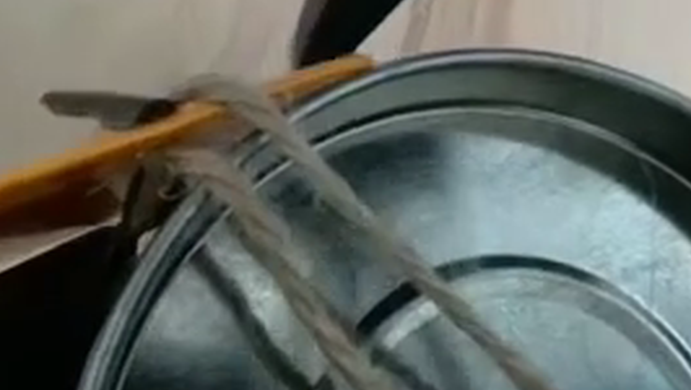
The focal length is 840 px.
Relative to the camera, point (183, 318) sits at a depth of 8.9 cm.
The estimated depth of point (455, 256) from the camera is 9.6 cm.
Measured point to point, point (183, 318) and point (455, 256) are 3.1 cm apart.
